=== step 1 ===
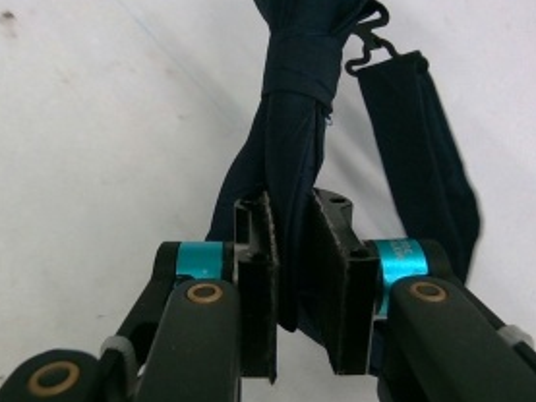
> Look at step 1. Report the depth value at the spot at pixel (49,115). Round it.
Roughly 16cm
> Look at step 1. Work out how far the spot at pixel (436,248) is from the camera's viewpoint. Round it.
Roughly 8cm
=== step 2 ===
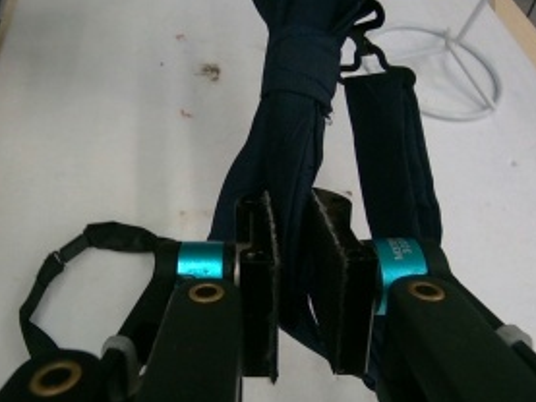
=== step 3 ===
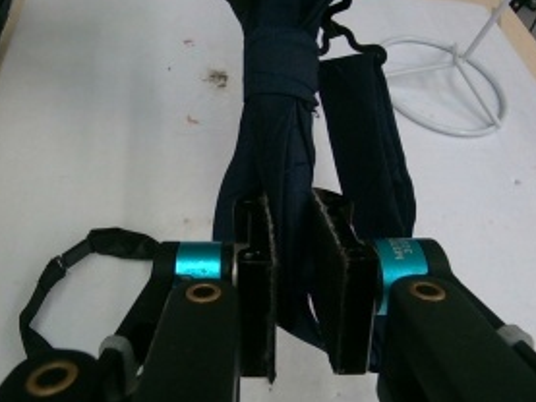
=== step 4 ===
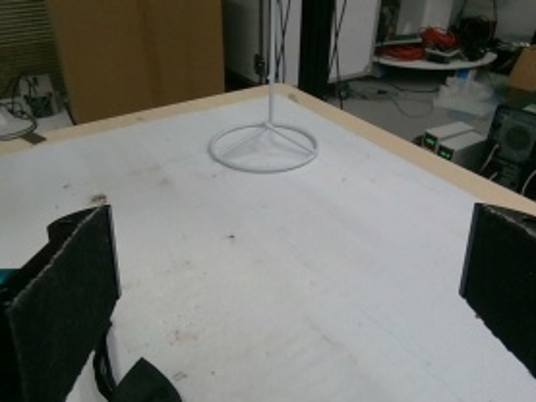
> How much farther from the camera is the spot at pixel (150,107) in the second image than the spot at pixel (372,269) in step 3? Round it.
24cm
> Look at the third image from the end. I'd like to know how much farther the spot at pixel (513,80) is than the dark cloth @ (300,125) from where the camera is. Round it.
Roughly 33cm
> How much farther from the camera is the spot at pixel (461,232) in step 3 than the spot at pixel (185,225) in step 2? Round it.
5cm
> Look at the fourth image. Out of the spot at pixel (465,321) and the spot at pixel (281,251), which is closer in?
The spot at pixel (465,321)
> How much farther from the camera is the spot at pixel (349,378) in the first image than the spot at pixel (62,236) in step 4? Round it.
6cm
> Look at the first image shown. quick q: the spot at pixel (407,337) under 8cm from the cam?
Yep
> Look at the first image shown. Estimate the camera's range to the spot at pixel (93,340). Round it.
Roughly 14cm
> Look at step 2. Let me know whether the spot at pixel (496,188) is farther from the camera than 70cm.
Nope
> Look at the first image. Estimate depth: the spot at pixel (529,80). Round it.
Roughly 16cm
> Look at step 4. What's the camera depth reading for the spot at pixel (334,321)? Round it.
Roughly 30cm
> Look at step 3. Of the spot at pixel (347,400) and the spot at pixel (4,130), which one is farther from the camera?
The spot at pixel (4,130)
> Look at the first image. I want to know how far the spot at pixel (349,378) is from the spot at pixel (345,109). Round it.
Roughly 9cm
